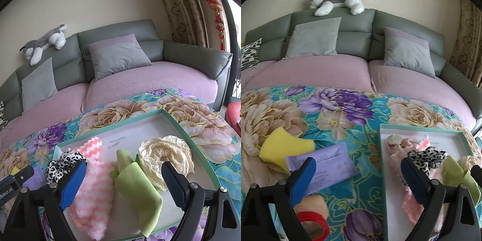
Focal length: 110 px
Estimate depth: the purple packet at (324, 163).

~152 mm.

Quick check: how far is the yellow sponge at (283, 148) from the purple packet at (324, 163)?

~78 mm.

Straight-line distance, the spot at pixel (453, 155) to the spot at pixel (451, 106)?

~351 mm.

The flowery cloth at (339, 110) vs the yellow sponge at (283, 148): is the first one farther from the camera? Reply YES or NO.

YES.

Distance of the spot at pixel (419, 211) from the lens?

~116 mm.

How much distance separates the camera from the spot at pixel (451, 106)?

~448 mm.

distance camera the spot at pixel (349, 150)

~211 mm.

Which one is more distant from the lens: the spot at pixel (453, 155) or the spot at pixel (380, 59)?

The spot at pixel (380, 59).

